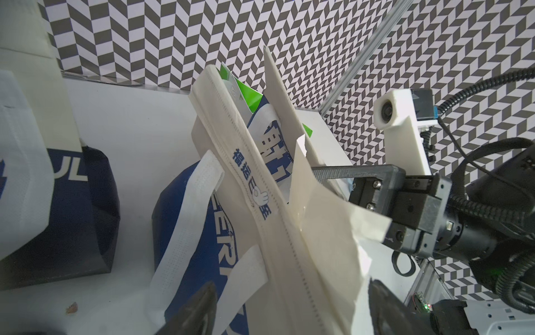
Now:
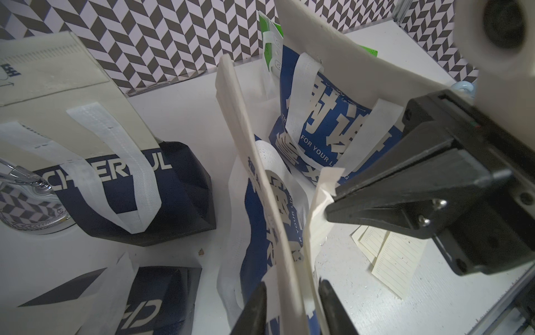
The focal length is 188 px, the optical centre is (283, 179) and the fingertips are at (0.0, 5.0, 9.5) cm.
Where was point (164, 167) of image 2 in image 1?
[74, 178]
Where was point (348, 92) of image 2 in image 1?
[291, 152]
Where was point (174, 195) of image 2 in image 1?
[70, 217]
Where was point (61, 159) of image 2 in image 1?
out of view
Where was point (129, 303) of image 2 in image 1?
out of view
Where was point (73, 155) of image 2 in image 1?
out of view
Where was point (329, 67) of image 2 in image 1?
[283, 127]
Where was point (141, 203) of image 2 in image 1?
[6, 222]
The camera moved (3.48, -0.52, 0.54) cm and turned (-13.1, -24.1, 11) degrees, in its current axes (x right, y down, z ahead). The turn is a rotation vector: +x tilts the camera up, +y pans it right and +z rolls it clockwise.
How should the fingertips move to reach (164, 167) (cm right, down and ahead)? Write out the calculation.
Match in image 1: (74, 178)
Lens distortion: small
Corrected for the turn = (74, 178) rotated by (13.1, 24.1, -11) degrees = (198, 164)
Disparity in x = 198 - 164 = 34 px
Pixels from centre = 198 - 283 = -85 px
Depth = (focal length * move right - pixels from centre * move ahead) / disparity = (188 * 3.48 - (-85) * 0.54) / 34 = (654.24 - (-45.9)) / 34 = 700.14 / 34 = 20.6 cm
Right of the camera: about -13.2 cm
Down from the camera: about -1.2 cm
From the fingertips = (right, down, depth) - fingertips = (-13.2, -1.2, 20.6) - (0.0, 5.0, 9.5) = (-13.2, -6.2, 11.1) cm
Would closing now pinch that exact spot? no
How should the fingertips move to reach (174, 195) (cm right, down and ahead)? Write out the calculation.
Match in image 1: (70, 217)
Lens distortion: small
Corrected for the turn = (70, 217) rotated by (13.1, 24.1, -11) degrees = (204, 191)
Disparity in x = 204 - 174 = 30 px
Pixels from centre = 204 - 283 = -79 px
Depth = (focal length * move right - pixels from centre * move ahead) / disparity = (188 * 3.48 - (-79) * 0.54) / 30 = (654.24 - (-42.66)) / 30 = 696.9 / 30 = 23.2 cm
Right of the camera: about -13.6 cm
Down from the camera: about 1.8 cm
From the fingertips = (right, down, depth) - fingertips = (-13.6, 1.8, 23.2) - (0.0, 5.0, 9.5) = (-13.6, -3.2, 13.7) cm
Would closing now pinch that exact spot? no
